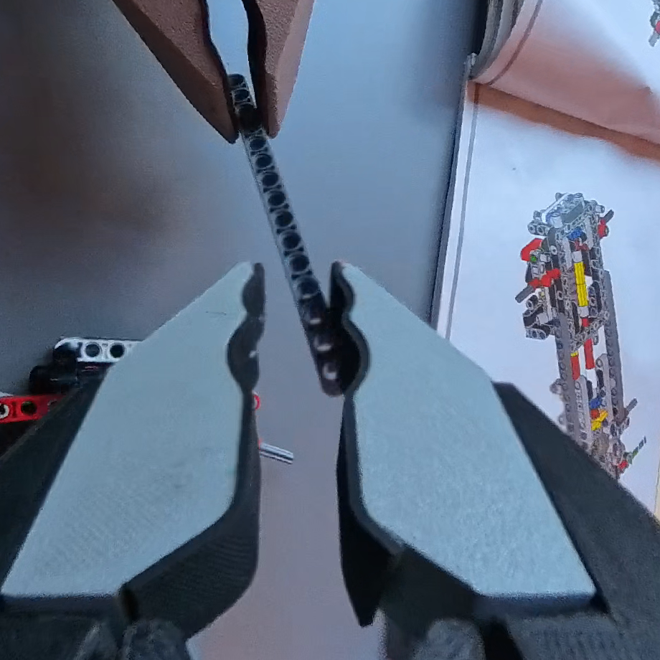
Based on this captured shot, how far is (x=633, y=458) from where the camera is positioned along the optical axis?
0.306 m

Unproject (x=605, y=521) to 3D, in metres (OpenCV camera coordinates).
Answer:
(0.034, 0.024, 0.075)

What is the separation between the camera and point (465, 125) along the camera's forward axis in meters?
0.265

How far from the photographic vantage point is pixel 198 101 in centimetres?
16.8

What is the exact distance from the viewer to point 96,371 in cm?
18.5

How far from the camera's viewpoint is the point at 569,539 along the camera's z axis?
0.236ft

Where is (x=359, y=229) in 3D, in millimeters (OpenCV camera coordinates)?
(11, -44, 251)

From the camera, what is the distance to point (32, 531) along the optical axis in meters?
0.068

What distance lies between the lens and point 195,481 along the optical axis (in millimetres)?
76

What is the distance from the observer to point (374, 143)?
0.252 metres

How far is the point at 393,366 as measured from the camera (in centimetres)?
10.0
